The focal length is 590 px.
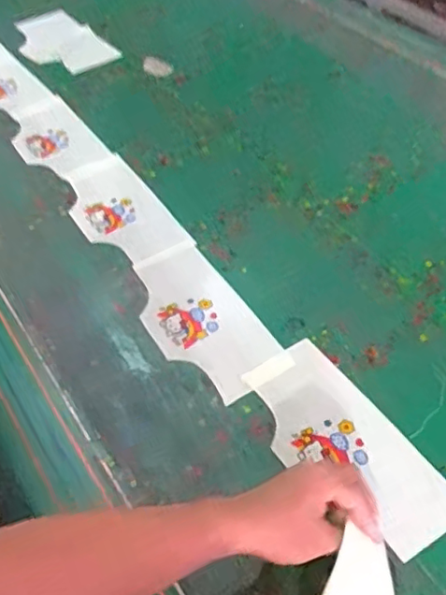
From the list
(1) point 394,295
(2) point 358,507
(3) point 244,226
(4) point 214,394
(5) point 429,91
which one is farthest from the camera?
(5) point 429,91

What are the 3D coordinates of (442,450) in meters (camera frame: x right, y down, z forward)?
(0.260, 0.181, 0.695)

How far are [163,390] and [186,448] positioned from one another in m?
0.092

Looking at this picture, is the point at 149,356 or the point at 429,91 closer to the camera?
the point at 149,356

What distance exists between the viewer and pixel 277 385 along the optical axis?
0.759 meters

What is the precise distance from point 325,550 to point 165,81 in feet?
3.411

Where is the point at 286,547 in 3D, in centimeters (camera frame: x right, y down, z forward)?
(5.8, 22.5, 53.6)

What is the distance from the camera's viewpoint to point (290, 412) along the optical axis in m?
0.732

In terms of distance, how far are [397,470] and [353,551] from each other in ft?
0.520

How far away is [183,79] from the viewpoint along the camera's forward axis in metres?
1.277

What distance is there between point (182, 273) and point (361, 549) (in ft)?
1.534

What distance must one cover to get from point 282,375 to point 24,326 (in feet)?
1.205

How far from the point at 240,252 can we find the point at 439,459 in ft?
1.324

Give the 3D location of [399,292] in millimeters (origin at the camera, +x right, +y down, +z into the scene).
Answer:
(255, -7, 848)

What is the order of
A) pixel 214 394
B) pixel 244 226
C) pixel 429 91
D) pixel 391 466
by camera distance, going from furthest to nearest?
pixel 429 91
pixel 244 226
pixel 214 394
pixel 391 466

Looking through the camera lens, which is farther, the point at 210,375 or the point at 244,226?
the point at 244,226

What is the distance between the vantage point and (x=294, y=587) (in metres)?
0.586

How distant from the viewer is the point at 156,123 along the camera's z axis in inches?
54.08

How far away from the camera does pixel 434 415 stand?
28.37 inches

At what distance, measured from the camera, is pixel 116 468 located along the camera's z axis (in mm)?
700

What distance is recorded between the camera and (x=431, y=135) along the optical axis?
44.82 inches

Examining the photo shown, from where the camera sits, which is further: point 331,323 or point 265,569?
point 331,323

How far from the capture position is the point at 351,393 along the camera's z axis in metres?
0.747
